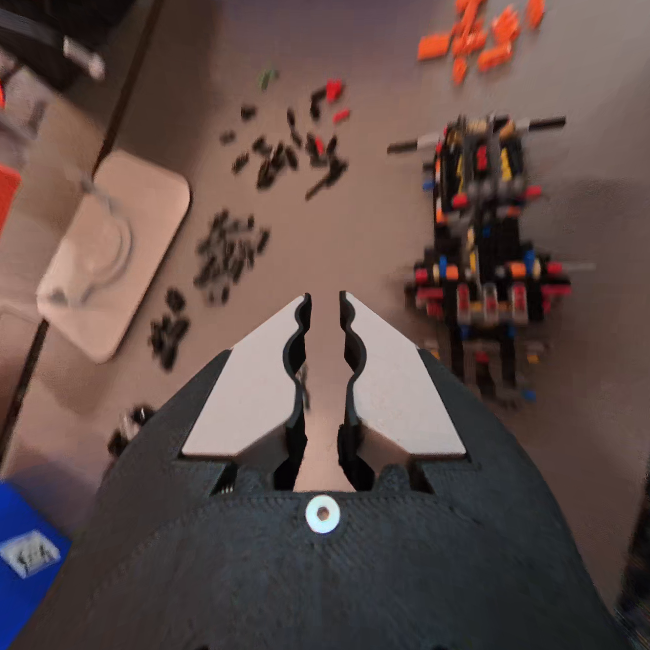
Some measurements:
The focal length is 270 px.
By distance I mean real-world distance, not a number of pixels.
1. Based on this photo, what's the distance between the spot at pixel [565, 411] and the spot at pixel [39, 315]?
57 centimetres
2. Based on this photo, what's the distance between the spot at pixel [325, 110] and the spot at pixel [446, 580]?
34 centimetres
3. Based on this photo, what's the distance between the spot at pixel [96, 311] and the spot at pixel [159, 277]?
9 centimetres
